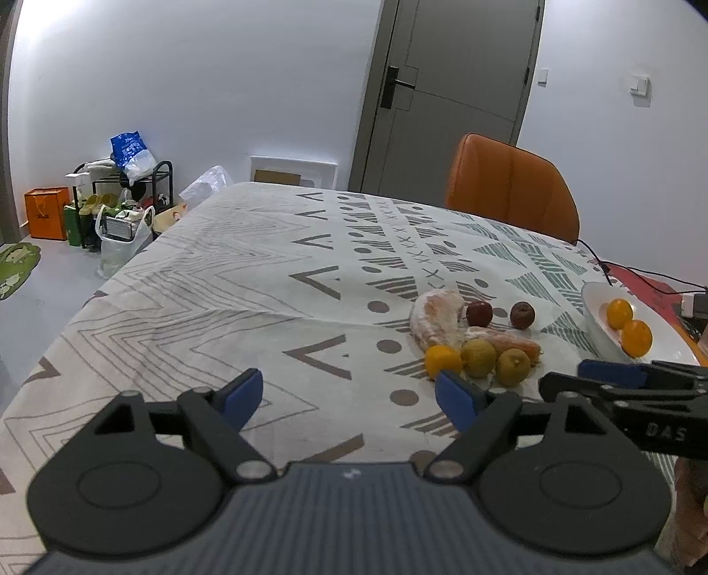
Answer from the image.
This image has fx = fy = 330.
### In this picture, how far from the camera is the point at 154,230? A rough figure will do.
1.41 meters

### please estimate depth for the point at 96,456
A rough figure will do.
0.05 meters

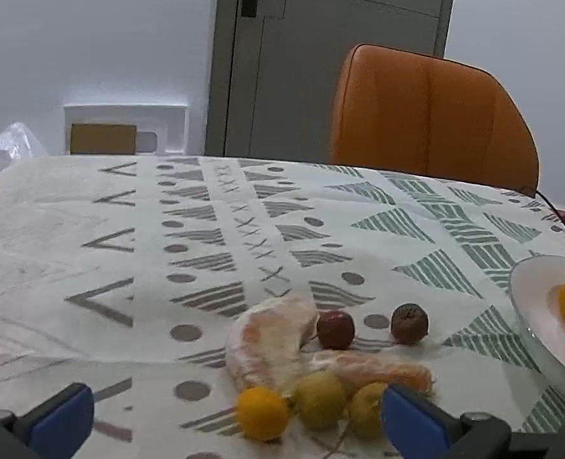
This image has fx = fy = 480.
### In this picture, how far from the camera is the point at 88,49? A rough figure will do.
1.53 meters

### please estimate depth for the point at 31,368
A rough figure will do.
0.22 meters

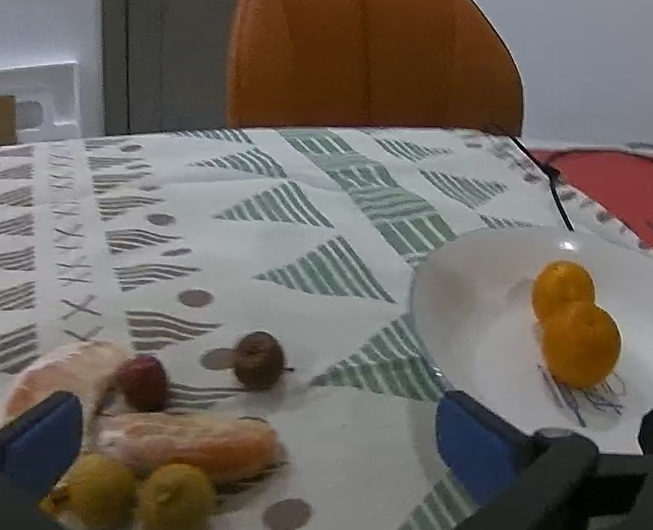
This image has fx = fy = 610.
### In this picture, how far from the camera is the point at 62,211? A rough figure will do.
0.39 meters

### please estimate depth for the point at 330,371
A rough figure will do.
0.28 meters

